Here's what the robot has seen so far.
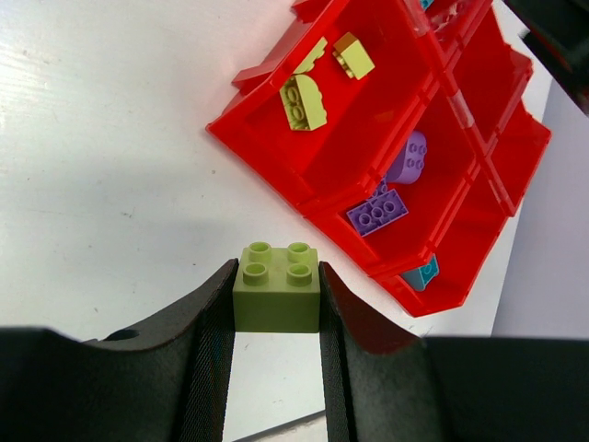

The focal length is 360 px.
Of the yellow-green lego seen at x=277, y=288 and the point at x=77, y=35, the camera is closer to the yellow-green lego seen at x=277, y=288.
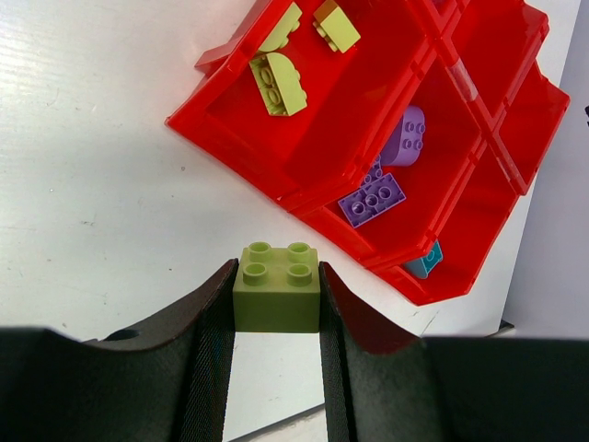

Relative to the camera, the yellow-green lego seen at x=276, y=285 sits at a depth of 0.12 m.
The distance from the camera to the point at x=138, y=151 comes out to 0.26 m.
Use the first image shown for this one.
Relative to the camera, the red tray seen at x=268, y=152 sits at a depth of 0.28 m.
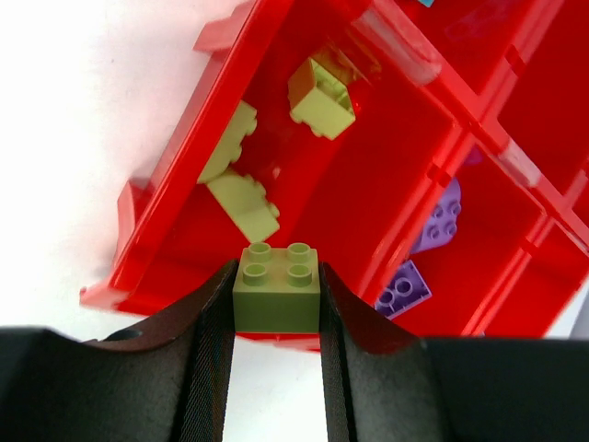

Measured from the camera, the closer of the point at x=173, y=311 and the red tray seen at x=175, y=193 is the point at x=173, y=311.
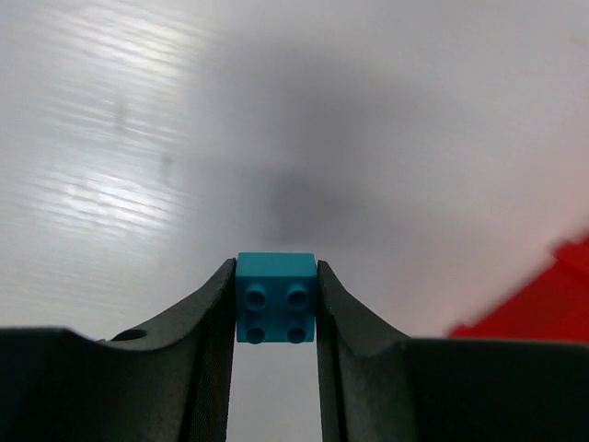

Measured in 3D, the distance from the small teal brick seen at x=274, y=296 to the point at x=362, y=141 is 0.10 m.
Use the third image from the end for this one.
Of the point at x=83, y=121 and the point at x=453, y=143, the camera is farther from the point at x=453, y=143.
